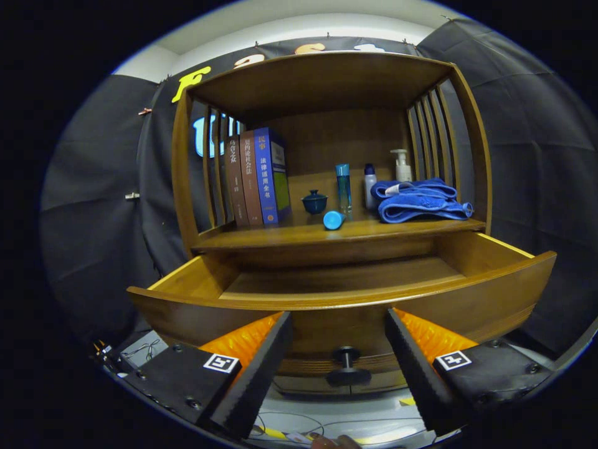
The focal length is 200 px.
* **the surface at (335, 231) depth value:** 35 cm
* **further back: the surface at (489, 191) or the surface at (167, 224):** the surface at (167, 224)
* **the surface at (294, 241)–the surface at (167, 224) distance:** 129 cm
